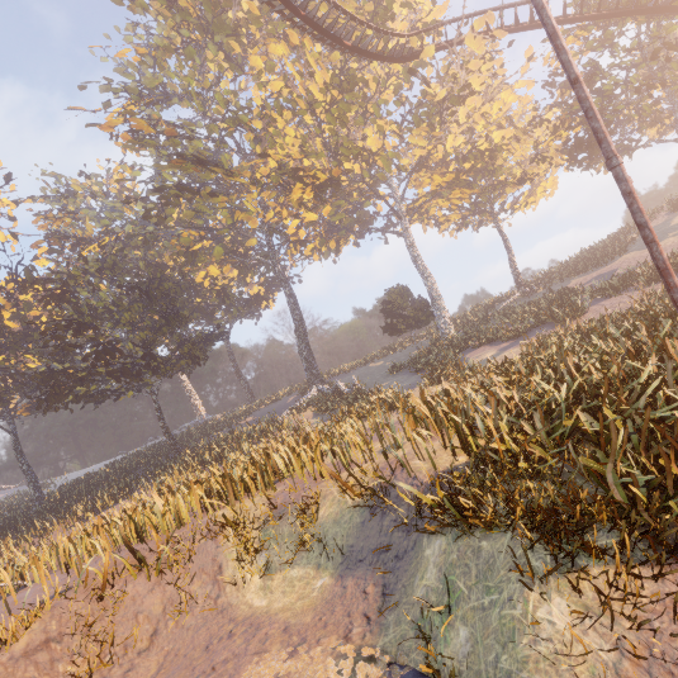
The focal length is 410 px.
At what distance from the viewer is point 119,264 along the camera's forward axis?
116ft

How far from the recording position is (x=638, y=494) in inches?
184

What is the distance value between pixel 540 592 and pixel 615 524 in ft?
4.32

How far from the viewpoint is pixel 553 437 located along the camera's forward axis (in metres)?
6.83

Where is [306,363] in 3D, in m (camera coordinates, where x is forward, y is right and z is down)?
(39.03, -3.16, 2.38)

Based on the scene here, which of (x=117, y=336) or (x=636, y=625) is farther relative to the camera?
(x=117, y=336)

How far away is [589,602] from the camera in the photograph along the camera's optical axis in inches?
161

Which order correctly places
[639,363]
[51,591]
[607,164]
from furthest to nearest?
[51,591] → [639,363] → [607,164]

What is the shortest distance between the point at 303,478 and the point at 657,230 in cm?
4033

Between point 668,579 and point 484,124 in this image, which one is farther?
point 484,124

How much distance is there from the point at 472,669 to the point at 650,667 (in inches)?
74.8

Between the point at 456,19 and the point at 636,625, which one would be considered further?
the point at 456,19

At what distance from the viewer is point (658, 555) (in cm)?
401

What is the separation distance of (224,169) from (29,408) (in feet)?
109

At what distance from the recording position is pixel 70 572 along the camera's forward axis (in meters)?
12.0

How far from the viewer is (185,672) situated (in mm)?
6806

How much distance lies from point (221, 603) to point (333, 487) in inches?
133

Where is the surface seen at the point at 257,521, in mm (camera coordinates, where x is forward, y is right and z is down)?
(9942, -2001, 4522)

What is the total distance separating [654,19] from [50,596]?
42.4 m

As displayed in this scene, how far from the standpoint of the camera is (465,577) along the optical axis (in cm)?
538

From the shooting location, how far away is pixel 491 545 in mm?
5236

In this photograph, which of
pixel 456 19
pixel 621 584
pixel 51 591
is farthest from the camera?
pixel 456 19

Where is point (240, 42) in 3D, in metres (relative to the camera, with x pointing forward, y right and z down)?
(35.12, -8.39, -25.14)
